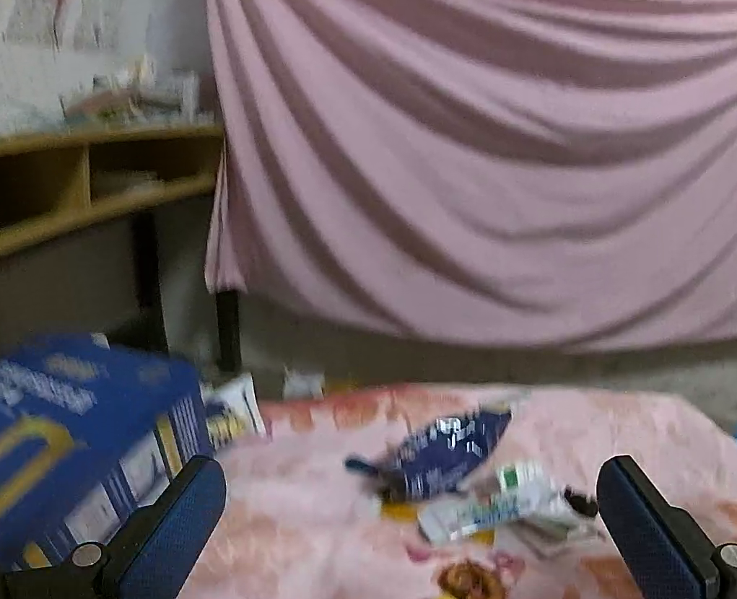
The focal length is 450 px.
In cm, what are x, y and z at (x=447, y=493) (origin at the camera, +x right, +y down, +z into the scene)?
(4.4, 11.2, 23.7)

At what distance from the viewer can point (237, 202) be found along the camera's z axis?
1.033m

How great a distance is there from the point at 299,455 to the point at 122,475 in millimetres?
129

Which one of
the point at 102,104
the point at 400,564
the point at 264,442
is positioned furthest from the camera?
the point at 102,104

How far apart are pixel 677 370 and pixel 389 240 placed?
37.14 inches

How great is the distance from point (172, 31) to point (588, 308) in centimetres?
137.7

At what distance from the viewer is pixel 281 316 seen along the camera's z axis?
49.38 inches

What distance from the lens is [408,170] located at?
0.988 m

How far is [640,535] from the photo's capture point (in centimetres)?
7.1

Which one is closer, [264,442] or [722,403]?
[264,442]

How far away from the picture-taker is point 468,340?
1.051 m

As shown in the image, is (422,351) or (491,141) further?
(422,351)

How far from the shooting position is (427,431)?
0.861 ft

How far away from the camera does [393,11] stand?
88.9cm

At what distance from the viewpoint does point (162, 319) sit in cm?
131.7

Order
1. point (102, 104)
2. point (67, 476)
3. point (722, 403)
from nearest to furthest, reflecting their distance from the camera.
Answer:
1. point (67, 476)
2. point (102, 104)
3. point (722, 403)

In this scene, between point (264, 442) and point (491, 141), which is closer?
point (264, 442)

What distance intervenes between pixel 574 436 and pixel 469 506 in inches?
5.42

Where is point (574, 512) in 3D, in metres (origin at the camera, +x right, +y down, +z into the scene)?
(0.123, 0.128, 0.226)

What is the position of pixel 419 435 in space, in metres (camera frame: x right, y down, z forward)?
(0.030, 0.082, 0.259)

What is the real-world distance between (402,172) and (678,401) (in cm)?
78.6

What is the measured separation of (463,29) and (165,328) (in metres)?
1.210

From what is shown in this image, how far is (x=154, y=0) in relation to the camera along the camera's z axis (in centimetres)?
100.2
